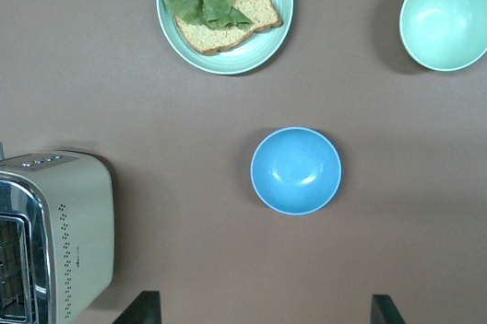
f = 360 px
**Question:** With the gripper opened to 26 cm, will the blue bowl at (x=295, y=161) fit between the fingers?
**Answer:** Yep.

**Question:** From the camera, how far is the plate at (x=262, y=45) in cm? A rough figure will do.
**Answer:** 54

**Question:** Please report the distance between the lens and the blue bowl at (x=295, y=161). I need it in cm. A rough figure will do.
**Answer:** 58

